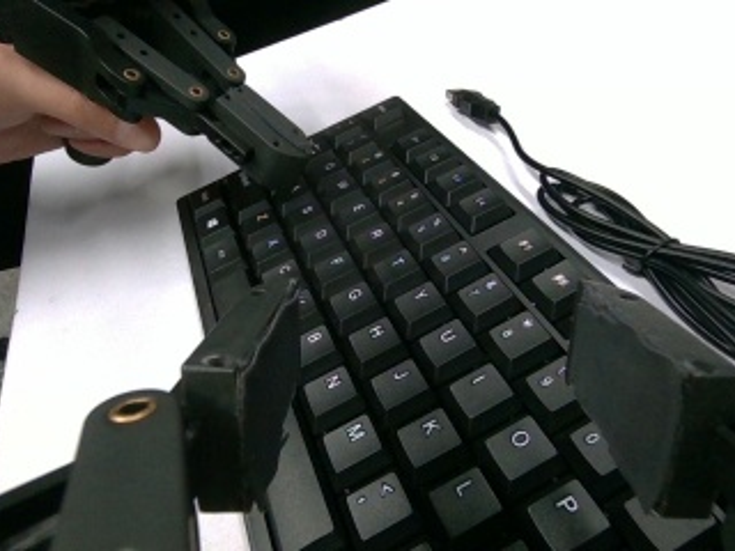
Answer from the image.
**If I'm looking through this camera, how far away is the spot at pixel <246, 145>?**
20.5 centimetres

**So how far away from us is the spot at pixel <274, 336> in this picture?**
8.0 centimetres

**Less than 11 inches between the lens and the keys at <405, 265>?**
yep

